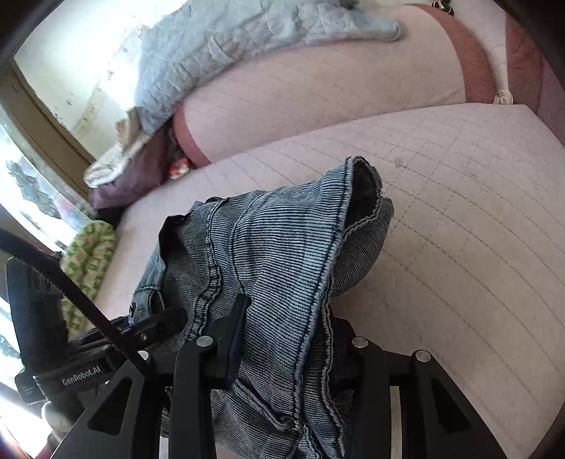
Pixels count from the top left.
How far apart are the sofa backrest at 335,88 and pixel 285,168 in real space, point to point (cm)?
18.8 cm
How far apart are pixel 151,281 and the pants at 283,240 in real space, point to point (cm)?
12.1 cm
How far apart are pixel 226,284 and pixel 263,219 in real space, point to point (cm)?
4.9 cm
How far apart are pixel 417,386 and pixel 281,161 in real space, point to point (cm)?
35.0 cm
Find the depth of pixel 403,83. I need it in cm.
25.5 cm from the camera.
